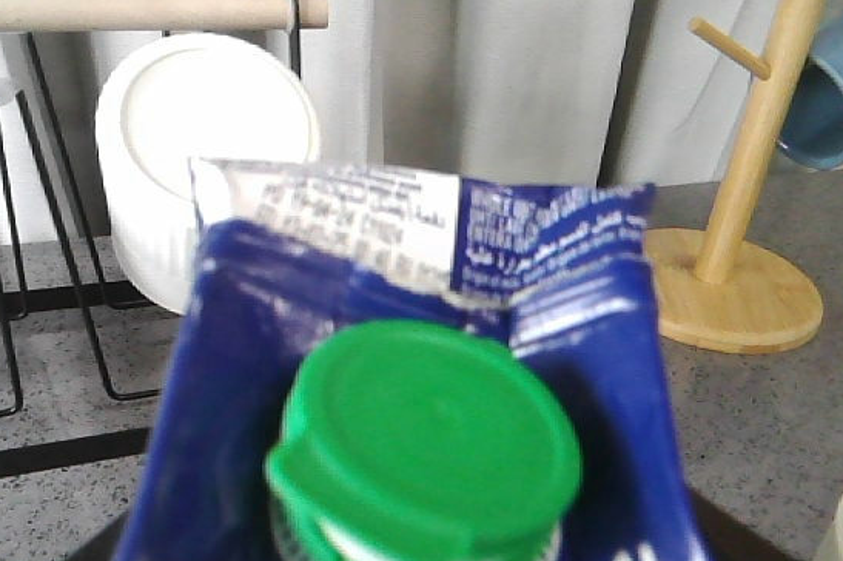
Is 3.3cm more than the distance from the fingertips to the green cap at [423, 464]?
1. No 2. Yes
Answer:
1.
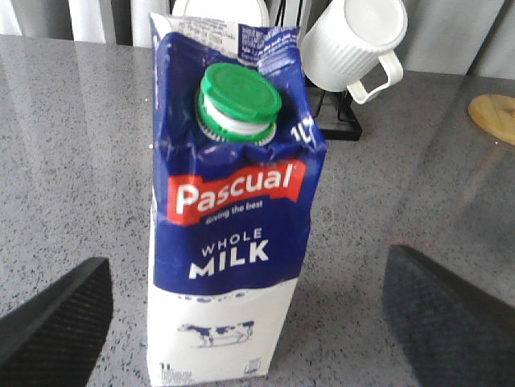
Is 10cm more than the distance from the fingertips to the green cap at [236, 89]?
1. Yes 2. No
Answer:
1.
